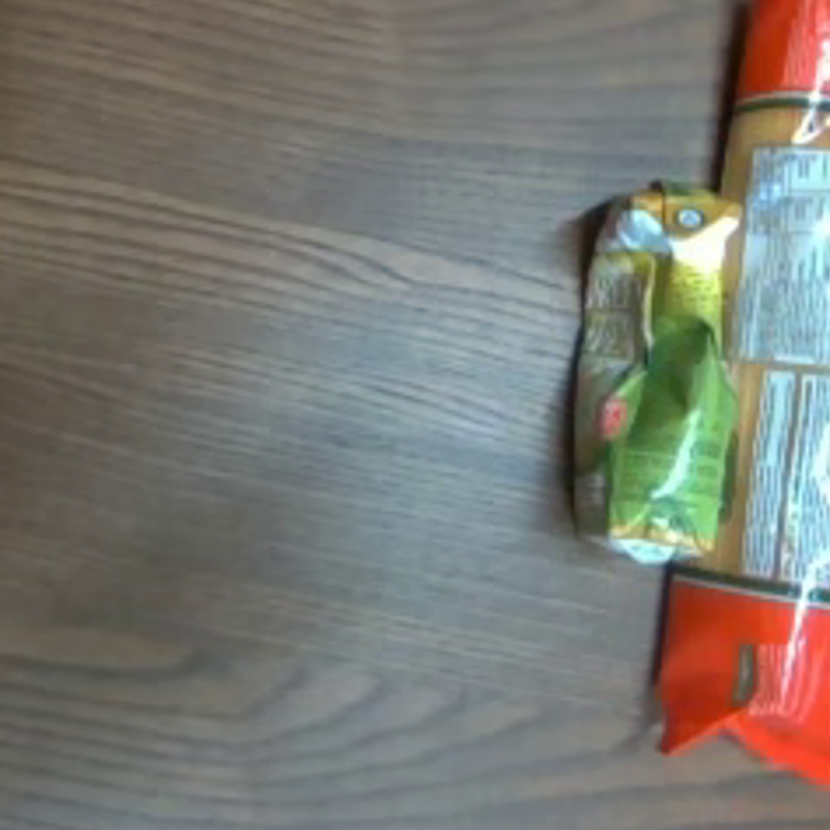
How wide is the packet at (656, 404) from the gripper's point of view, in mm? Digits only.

54

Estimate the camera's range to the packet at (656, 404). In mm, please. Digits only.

391

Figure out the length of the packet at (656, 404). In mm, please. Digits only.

128

